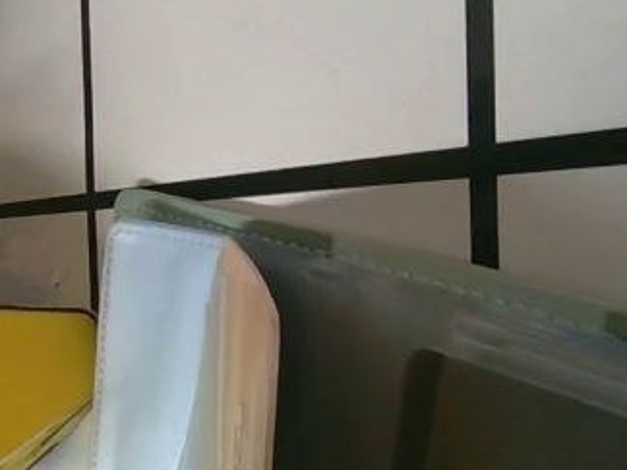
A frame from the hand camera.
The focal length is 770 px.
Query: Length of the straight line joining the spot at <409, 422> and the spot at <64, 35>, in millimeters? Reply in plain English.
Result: The distance from the spot at <409, 422> to the spot at <64, 35> is 123 mm.
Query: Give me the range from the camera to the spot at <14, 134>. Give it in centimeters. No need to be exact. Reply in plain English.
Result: In camera coordinates, the spot at <14, 134> has a depth of 20 cm.
